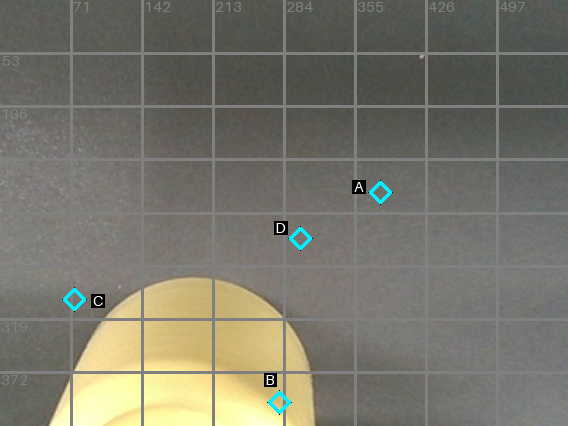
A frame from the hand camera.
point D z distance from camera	20.4 centimetres
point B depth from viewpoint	12.7 centimetres
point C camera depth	19.6 centimetres
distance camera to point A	20.7 centimetres
